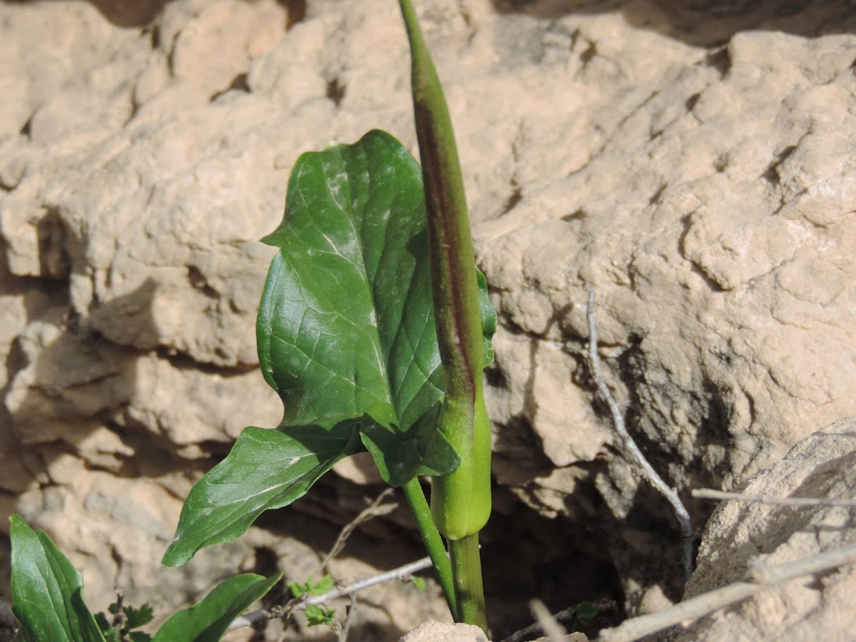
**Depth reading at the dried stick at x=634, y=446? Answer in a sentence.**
That's 17.6 inches.

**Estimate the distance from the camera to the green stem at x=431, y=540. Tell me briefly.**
Roughly 17.1 inches.

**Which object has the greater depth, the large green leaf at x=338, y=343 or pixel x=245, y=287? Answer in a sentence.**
It would be pixel x=245, y=287.

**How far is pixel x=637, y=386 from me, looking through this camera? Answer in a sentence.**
Pixel x=637, y=386 sits about 18.5 inches away.

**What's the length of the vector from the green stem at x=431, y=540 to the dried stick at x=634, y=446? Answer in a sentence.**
They're about 3.2 inches apart.

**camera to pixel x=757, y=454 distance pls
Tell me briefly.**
Close to 17.1 inches.

